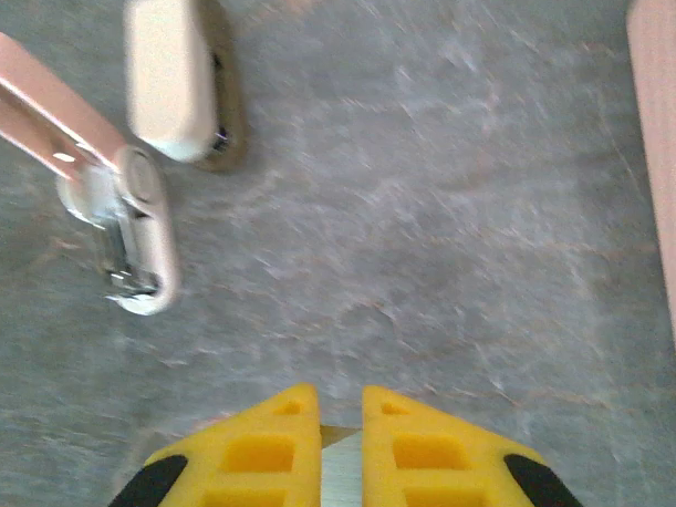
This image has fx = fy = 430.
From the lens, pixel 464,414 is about 165 millimeters away.
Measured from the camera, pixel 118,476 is 196 millimeters away.
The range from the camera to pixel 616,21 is 147 millimeters.
